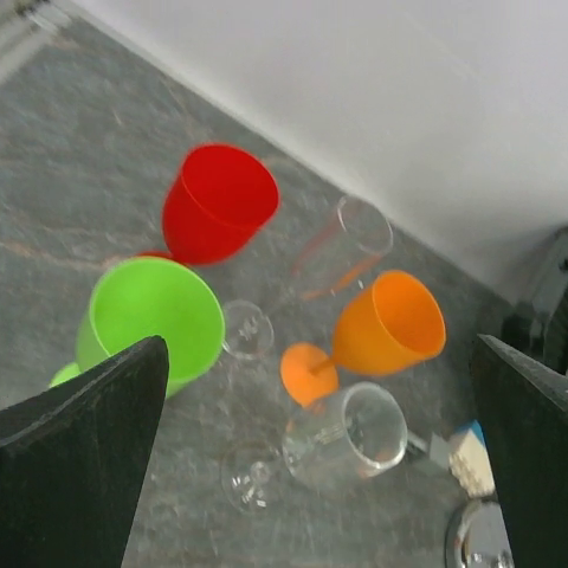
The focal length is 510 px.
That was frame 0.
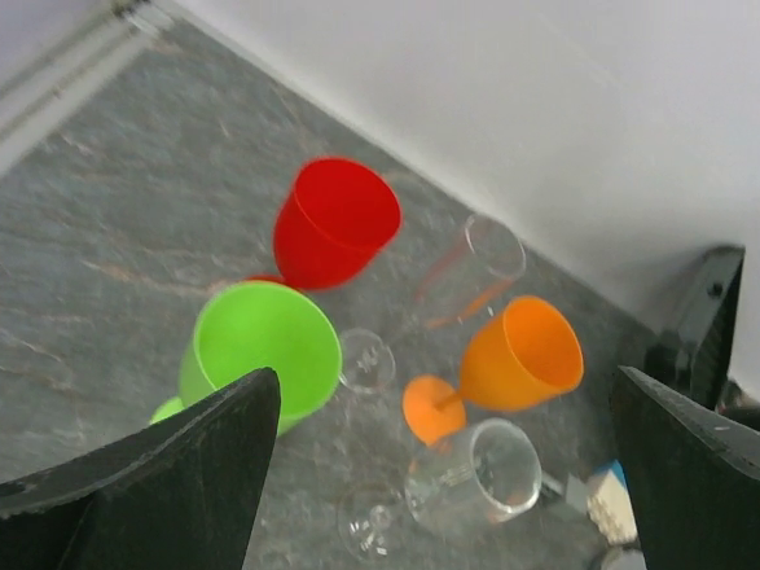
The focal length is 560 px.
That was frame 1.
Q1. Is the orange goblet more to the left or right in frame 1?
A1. right

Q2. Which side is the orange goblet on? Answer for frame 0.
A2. right

